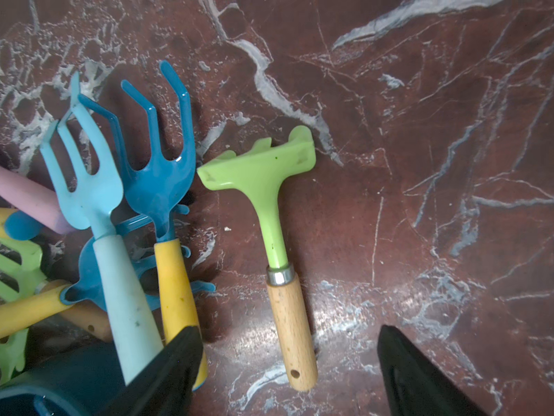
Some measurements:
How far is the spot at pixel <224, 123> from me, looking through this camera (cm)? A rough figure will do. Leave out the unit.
18
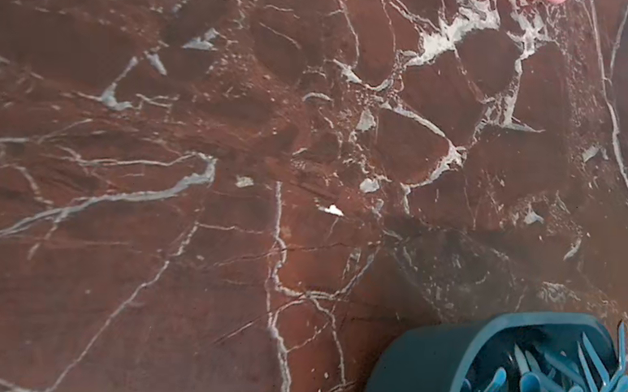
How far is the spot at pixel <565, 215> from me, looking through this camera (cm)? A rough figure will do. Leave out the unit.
40
